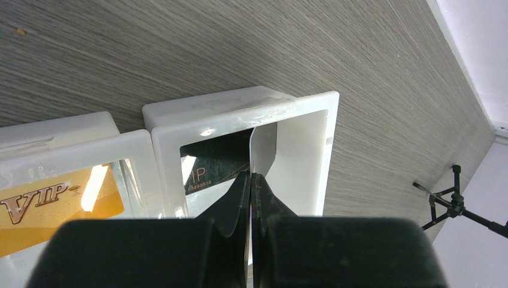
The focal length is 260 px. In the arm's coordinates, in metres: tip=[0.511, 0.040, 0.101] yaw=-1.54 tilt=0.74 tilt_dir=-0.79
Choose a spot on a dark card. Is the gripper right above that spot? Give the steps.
Dark card: at (212, 165)
Where the gripper would land: (219, 154)
Error right in the image ≈ -0.004 m
Error up in the image ≈ -0.008 m
Image right, in the arm's axes = (cos(yaw), sin(yaw)) = (cos(-1.54), sin(-1.54)) = (0.031, -1.000)
Image up, in the arm's axes = (-sin(yaw), cos(yaw)) = (1.000, 0.031)
Move = error right × image right + error up × image up = -0.004 × (0.031, -1.000) + (-0.008) × (1.000, 0.031) = (-0.008, 0.004) m
Target = tip + move = (0.511, 0.040) + (-0.008, 0.004) = (0.503, 0.044) m
Distance to move = √((-0.008)² + 0.004²) = 0.009 m
Lined up (within 0.02 m)? 0.009 < 0.02, so yes
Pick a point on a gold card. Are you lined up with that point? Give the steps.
Gold card: at (54, 201)
Where the gripper would land: (219, 154)
Error right in the image ≈ -0.095 m
Error up in the image ≈ -0.008 m
Image right, in the arm's axes = (cos(yaw), sin(yaw)) = (cos(-1.54), sin(-1.54)) = (0.031, -1.000)
Image up, in the arm's axes = (-sin(yaw), cos(yaw)) = (1.000, 0.031)
Move = error right × image right + error up × image up = -0.095 × (0.031, -1.000) + (-0.008) × (1.000, 0.031) = (-0.011, 0.095) m
Target = tip + move = (0.511, 0.040) + (-0.011, 0.095) = (0.500, 0.135) m
Distance to move = √((-0.011)² + 0.095²) = 0.096 m
Lined up (within 0.02 m)? 0.096 ≥ 0.02, so no
